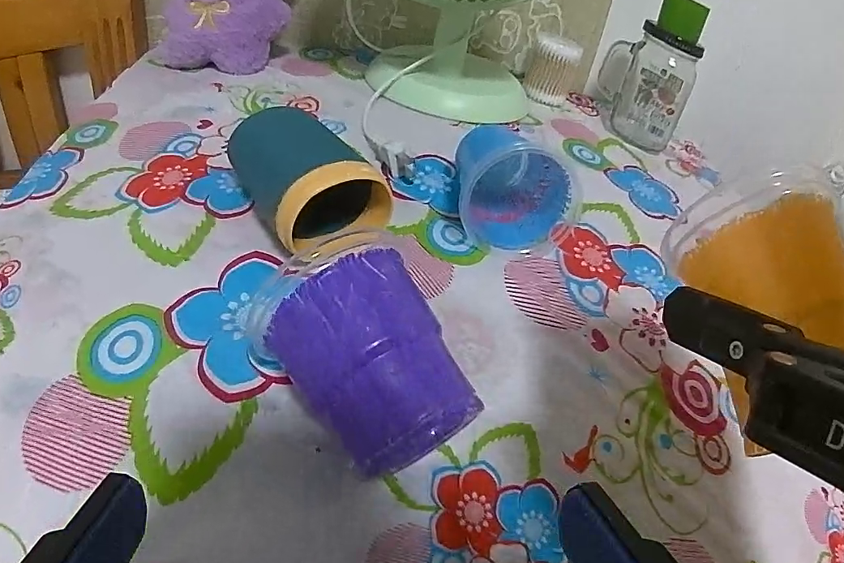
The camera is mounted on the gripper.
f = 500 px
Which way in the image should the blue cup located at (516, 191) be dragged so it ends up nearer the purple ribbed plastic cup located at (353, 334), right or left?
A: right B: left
B
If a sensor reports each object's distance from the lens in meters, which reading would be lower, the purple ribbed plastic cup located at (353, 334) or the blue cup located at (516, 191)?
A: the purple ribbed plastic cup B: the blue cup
A
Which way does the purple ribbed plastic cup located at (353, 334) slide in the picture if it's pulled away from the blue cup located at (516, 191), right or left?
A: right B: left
B
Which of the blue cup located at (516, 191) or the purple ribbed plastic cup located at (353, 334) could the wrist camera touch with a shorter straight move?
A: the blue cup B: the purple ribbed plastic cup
B
